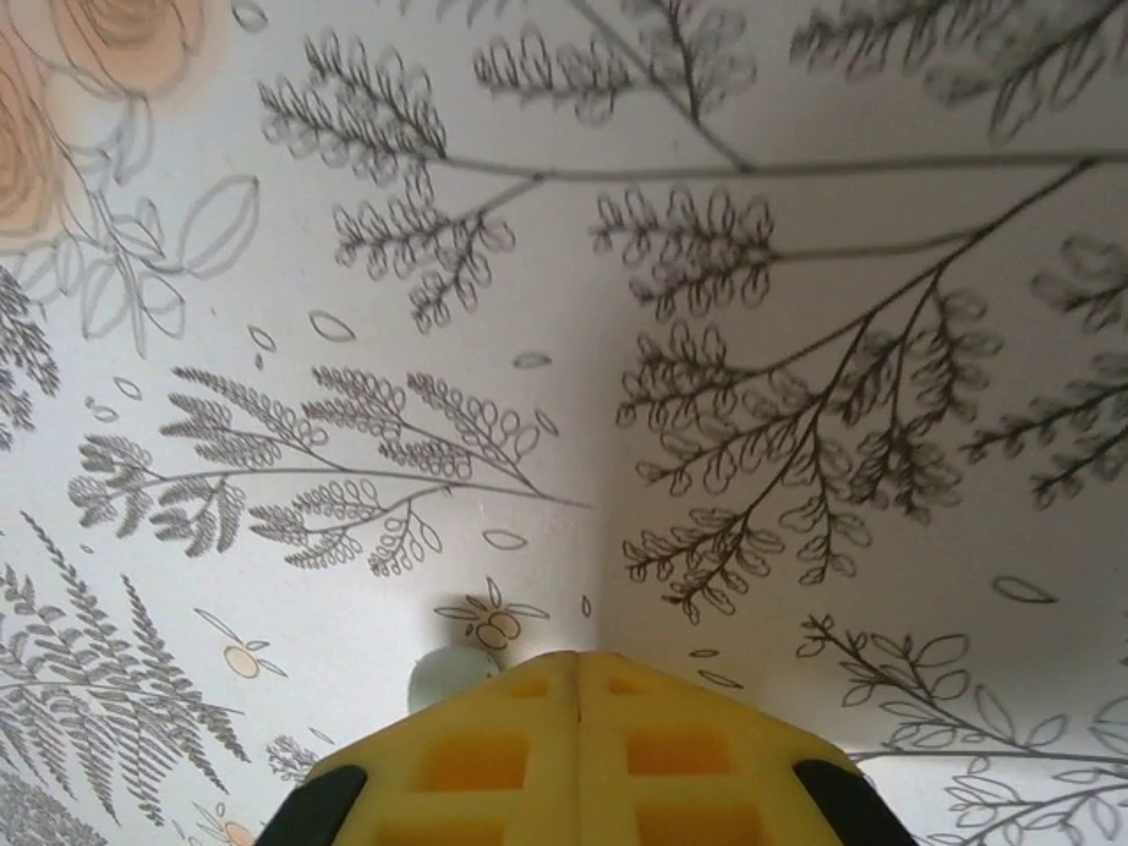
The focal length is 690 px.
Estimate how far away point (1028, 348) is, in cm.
6.2
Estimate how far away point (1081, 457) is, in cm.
6.4
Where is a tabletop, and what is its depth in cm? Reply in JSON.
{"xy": [829, 230], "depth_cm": 6.4}
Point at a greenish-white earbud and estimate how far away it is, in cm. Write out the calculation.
Position in the image: (448, 675)
Endpoints: (408, 689), (485, 653)
Apparent size = sqrt((485 - 408)**2 + (689 - 653)**2) = 85 px
True size ~ 1.3 cm
Distance from the camera = focal length * true size / apparent size = 690 * 1.3 / 85 = 10.6 cm
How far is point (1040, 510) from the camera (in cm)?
6.7
